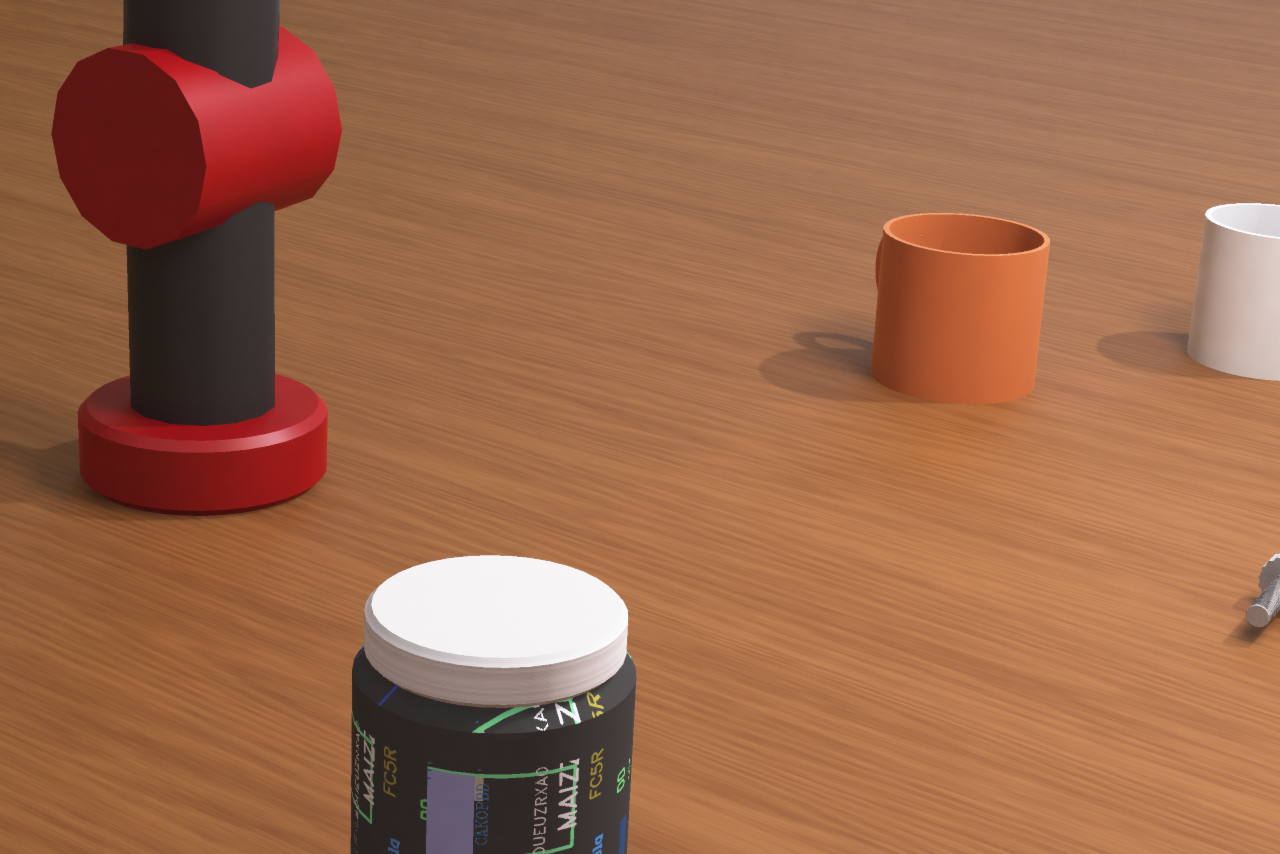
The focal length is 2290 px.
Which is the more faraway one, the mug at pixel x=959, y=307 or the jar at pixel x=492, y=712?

mug

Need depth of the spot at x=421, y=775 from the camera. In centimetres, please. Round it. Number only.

62

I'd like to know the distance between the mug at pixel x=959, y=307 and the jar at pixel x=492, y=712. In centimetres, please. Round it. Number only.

61

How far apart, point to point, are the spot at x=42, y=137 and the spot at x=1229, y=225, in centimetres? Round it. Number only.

86

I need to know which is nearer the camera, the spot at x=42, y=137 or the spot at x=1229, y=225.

spot at x=1229, y=225

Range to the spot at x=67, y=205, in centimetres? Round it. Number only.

149

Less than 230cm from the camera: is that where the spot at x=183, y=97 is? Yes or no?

Yes.

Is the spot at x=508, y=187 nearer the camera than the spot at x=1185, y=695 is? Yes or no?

No.

